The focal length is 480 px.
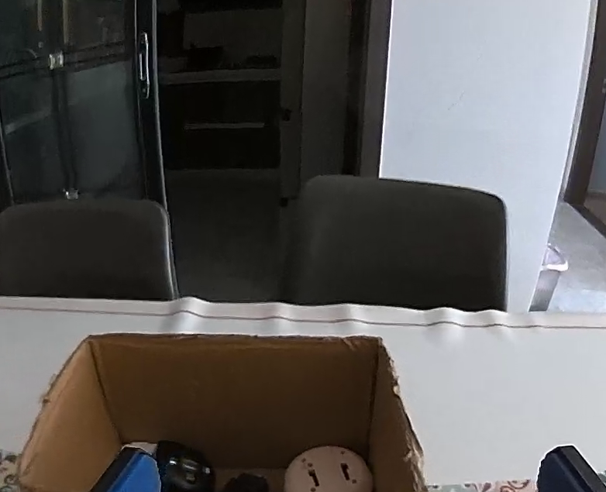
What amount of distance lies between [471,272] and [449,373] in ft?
0.997

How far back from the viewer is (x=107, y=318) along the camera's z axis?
2.111 feet

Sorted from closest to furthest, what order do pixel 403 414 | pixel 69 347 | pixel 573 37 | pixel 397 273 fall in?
1. pixel 403 414
2. pixel 69 347
3. pixel 397 273
4. pixel 573 37

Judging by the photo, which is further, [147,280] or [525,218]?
[525,218]

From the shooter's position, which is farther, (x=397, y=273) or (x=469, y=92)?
(x=469, y=92)

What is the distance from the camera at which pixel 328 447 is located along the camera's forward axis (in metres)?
0.380

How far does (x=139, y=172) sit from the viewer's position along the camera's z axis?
63.84 inches

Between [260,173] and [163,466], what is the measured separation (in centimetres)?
328.8

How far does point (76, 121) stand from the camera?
5.045ft

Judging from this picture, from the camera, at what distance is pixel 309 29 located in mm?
1484

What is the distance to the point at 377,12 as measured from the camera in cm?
123.3

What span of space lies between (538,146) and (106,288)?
1302 millimetres

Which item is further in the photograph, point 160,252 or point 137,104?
point 137,104

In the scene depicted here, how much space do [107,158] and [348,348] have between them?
150.6cm

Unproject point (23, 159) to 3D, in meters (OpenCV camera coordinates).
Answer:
(-1.075, -0.365, 1.602)

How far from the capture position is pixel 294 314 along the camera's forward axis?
65.0 cm

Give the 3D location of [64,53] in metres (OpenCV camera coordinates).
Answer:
(-0.832, -0.693, 1.428)

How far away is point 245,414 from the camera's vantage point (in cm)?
37.5

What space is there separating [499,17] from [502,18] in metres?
0.011

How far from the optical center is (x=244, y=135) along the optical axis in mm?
3385

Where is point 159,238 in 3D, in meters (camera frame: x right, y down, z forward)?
(-0.220, -0.016, 0.711)

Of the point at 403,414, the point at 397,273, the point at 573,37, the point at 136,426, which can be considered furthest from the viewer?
the point at 573,37

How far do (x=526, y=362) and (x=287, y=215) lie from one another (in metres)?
1.344
